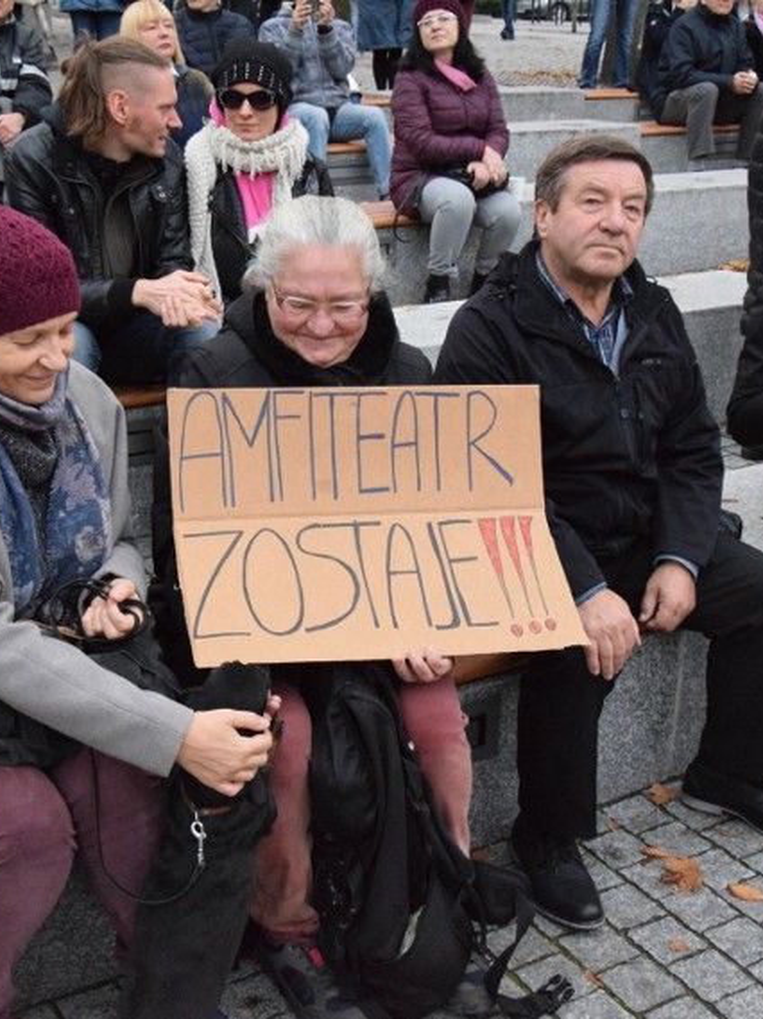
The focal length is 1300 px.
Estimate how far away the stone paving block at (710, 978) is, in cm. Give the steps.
Opposite edges: (669, 967), (750, 981)
Real size ~ 19.2 cm
Size in pixels = sqrt((750 - 669)**2 + (981 - 967)**2) = 82 px
Depth = focal length * real size / size in pixels = 1300 * 19.2 / 82 = 304.4 cm
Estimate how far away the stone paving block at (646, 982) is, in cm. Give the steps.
Opposite edges: (613, 997), (666, 971)
Real size ~ 13.4 cm
Size in pixels = sqrt((666 - 613)**2 + (997 - 971)**2) = 59 px
Depth = focal length * real size / size in pixels = 1300 * 13.4 / 59 = 295.3 cm
